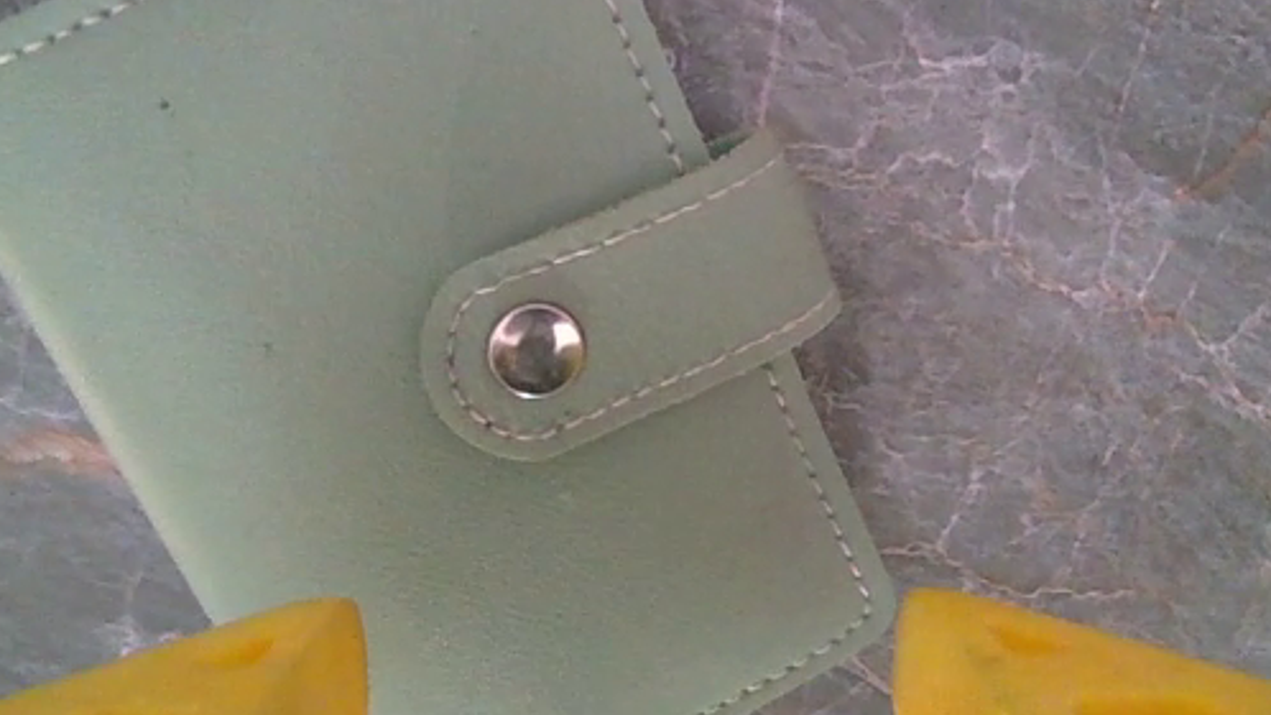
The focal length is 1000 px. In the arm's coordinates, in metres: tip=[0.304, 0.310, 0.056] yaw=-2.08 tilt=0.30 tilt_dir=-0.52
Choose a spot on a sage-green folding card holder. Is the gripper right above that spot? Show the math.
Sage-green folding card holder: pixel (264, 169)
Going straight down, the gripper lands at: (625, 532)
Gap right in the picture ≈ -0.038 m
Gap up in the picture ≈ 0.043 m
Picture right, in the arm's axes = (cos(yaw), sin(yaw)) = (cos(-2.08), sin(-2.08)) = (-0.487, -0.873)
Picture up, in the arm's axes = (-sin(yaw), cos(yaw)) = (0.873, -0.487)
Move = gap right × picture right + gap up × picture up = -0.038 × (-0.487, -0.873) + 0.043 × (0.873, -0.487) = (0.056, 0.012) m
New position = tip + move = (0.304, 0.310) + (0.056, 0.012) = (0.360, 0.322) m
Distance to move = √(0.056² + 0.012²) = 0.057 m
Lined up (within 0.02 m)? 0.057 ≥ 0.02, so no
